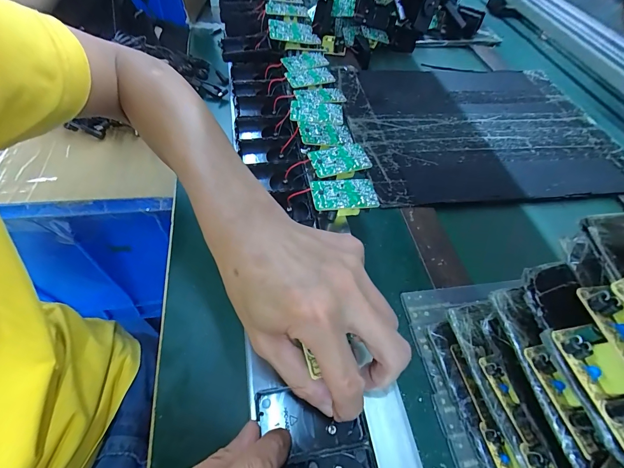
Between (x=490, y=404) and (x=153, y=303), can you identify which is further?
(x=153, y=303)

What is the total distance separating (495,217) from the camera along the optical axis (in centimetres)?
45.2

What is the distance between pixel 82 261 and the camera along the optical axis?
0.492m

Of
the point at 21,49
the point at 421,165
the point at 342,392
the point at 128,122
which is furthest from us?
the point at 421,165

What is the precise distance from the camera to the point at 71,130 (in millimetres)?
479

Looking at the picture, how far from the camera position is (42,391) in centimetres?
28.9

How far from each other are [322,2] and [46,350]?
77.6 cm

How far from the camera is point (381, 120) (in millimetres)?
527

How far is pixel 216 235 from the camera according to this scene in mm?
206

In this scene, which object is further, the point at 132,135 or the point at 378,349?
the point at 132,135

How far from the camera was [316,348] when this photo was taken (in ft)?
0.551

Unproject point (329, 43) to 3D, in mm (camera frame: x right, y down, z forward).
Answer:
(36, -393, 642)

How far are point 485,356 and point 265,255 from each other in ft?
0.702

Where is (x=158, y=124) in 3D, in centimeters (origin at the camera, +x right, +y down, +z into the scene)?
(-13.4, -9.5, 27.2)

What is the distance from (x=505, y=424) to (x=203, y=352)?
0.864 feet

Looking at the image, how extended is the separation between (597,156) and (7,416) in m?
0.830

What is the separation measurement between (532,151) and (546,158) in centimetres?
2.4

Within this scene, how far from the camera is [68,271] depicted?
1.625ft

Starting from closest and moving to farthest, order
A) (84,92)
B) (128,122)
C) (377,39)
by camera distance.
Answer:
(84,92)
(128,122)
(377,39)

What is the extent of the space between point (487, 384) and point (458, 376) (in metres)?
0.031

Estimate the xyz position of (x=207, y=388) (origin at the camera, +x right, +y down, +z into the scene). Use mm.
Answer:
(-94, 139, 281)

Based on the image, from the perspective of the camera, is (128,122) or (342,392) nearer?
(342,392)

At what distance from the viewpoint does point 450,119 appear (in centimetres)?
54.4
